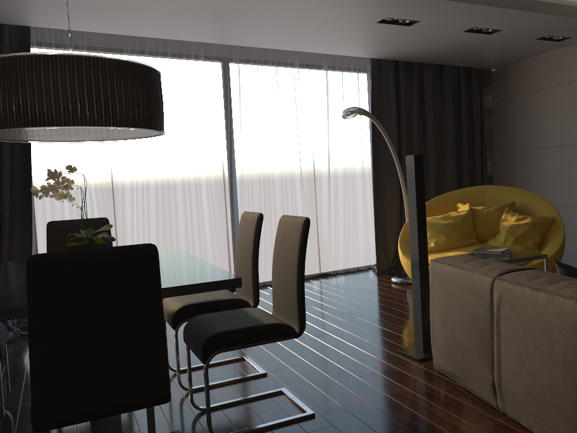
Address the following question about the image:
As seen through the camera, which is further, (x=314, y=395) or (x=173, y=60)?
(x=173, y=60)

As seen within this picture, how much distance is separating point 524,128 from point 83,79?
564 cm

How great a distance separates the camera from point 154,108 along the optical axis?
2727 mm

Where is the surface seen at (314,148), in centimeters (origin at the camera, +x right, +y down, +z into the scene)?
(31, -79, 649)

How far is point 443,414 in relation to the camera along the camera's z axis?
8.51ft

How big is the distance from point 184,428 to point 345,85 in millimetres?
4841

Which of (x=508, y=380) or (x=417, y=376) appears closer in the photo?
(x=508, y=380)

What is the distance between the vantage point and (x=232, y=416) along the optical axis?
284 cm

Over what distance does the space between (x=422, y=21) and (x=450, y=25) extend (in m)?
0.32

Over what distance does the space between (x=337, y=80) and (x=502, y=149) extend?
2430 mm

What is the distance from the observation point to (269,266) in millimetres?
6277

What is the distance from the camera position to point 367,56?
6.15 m

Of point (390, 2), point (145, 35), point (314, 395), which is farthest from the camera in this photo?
point (145, 35)

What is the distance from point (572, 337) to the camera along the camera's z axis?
76.2 inches

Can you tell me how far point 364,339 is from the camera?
393cm

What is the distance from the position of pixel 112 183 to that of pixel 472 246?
3.42 meters

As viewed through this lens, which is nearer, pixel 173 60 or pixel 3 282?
pixel 3 282

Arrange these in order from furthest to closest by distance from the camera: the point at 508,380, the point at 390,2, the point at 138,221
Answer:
the point at 138,221, the point at 390,2, the point at 508,380

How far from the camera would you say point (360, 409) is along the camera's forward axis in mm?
2757

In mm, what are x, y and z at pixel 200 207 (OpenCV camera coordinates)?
(-897, -98, 5944)

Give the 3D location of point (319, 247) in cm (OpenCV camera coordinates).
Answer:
(37, 37, 658)

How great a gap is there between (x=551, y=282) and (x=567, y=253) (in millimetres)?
4436

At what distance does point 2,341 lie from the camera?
2.98 metres
